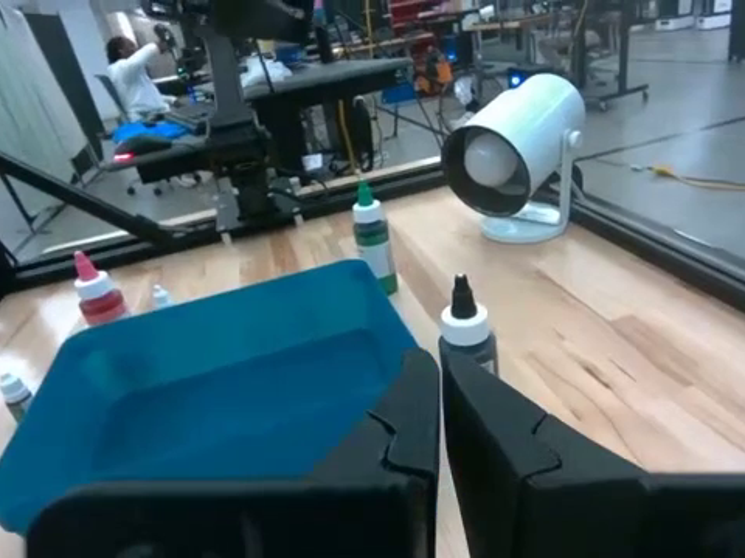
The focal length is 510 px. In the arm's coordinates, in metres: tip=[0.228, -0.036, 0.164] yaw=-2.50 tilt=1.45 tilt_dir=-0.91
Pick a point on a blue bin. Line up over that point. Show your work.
Blue bin: pixel (218, 388)
Going straight down, the gripper lands: below the image
Gap right in the image: about -0.180 m
Gap up in the image: about 0.249 m
Image right, in the arm's axes = (cos(yaw), sin(yaw)) = (cos(-2.50), sin(-2.50)) = (-0.801, -0.598)
Image up, in the arm's axes = (-sin(yaw), cos(yaw)) = (0.598, -0.801)
Move = gap right * image right + gap up * image up = -0.180 * (-0.801, -0.598) + 0.249 * (0.598, -0.801) = (0.293, -0.092) m
Target = tip + move = (0.228, -0.036) + (0.293, -0.092) = (0.521, -0.128) m
Distance to move = sqrt(0.293^2 + (-0.092)^2) = 0.307 m
Already lined up (within 0.02 m)? 0.307 >= 0.02, so no
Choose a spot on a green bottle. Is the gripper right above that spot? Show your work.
Green bottle: pixel (373, 239)
Going straight down, the gripper lands: below the image
Gap right in the image: about -0.041 m
Gap up in the image: about 0.365 m
Image right, in the arm's axes = (cos(yaw), sin(yaw)) = (cos(-2.50), sin(-2.50)) = (-0.801, -0.598)
Image up, in the arm's axes = (-sin(yaw), cos(yaw)) = (0.598, -0.801)
Move = gap right * image right + gap up * image up = -0.041 * (-0.801, -0.598) + 0.365 * (0.598, -0.801) = (0.251, -0.268) m
Target = tip + move = (0.228, -0.036) + (0.251, -0.268) = (0.479, -0.304) m
Distance to move = sqrt(0.251^2 + (-0.268)^2) = 0.367 m
Lined up (within 0.02 m)? 0.367 >= 0.02, so no
